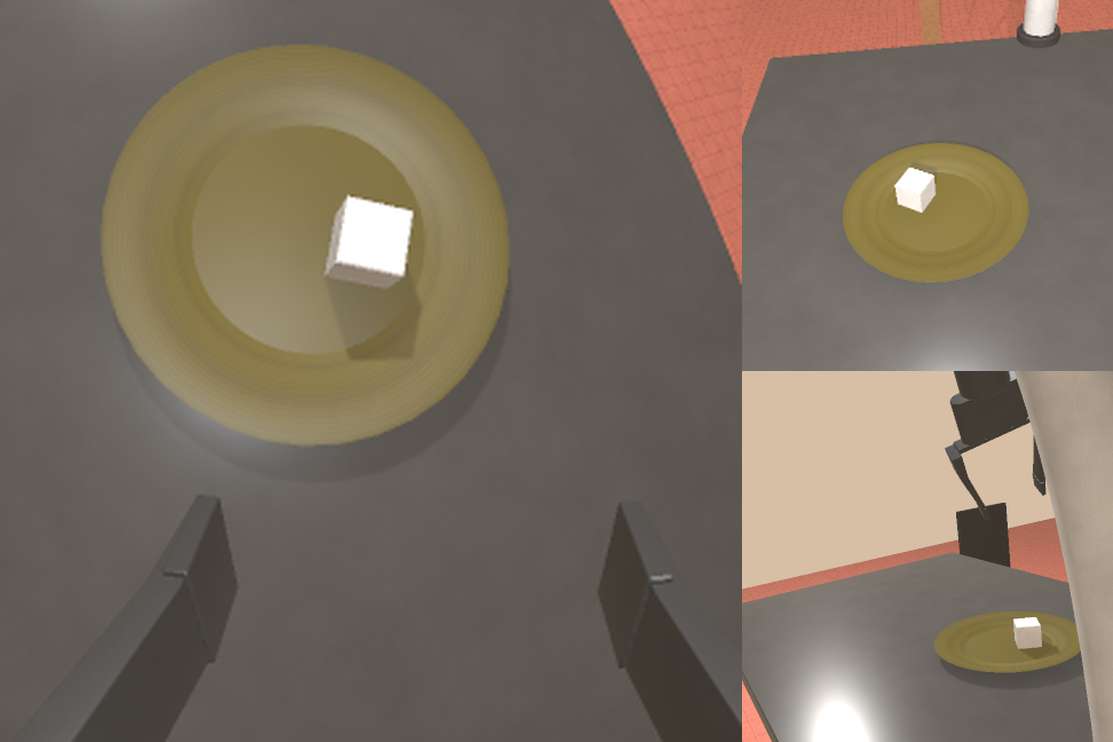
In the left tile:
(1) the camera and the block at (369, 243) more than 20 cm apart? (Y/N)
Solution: Y
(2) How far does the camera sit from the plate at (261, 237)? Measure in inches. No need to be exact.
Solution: 16 in
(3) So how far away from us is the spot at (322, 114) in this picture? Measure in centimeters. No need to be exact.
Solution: 41 cm
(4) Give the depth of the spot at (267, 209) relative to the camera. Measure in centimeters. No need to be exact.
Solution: 40 cm
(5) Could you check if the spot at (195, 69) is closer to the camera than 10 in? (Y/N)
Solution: N
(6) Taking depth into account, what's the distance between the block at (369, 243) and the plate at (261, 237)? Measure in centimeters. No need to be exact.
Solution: 7 cm
